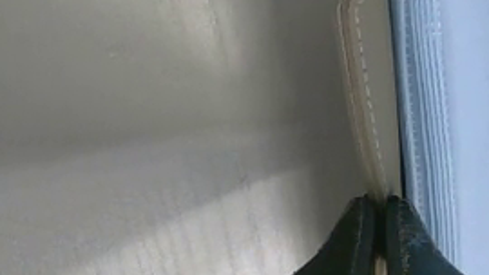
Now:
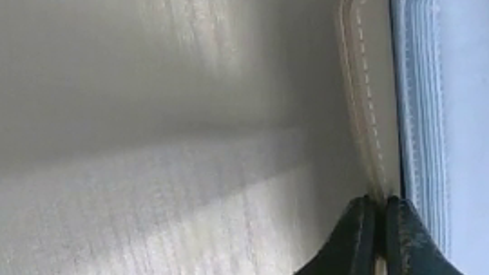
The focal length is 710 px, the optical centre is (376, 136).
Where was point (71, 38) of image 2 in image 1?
[53, 110]
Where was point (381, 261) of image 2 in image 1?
on the gripper
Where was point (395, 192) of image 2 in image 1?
on the gripper
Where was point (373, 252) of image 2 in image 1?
on the gripper
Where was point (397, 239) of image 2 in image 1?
on the gripper
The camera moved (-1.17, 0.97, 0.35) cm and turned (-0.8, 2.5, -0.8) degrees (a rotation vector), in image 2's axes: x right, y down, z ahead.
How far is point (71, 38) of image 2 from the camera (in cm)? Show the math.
In image 1: (53, 110)
Lens distortion: small
Without the rotation = (53, 110) rotated by (0.8, -2.5, 0.8) degrees = (15, 95)
Parallax in y = 95 - 38 = 57 px
Pixels from centre = 95 - 136 = -41 px
Depth = (focal length * move down - pixels from centre * move ahead) / parallax = (710 * 0.97 - (-41) * 0.35) / 57 = (688.7 - (-14.35)) / 57 = 703.05 / 57 = 12.3 cm
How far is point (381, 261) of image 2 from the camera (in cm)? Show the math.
In image 1: it moves with the camera, so can't triangulate
Depth ≈ 12.0 cm
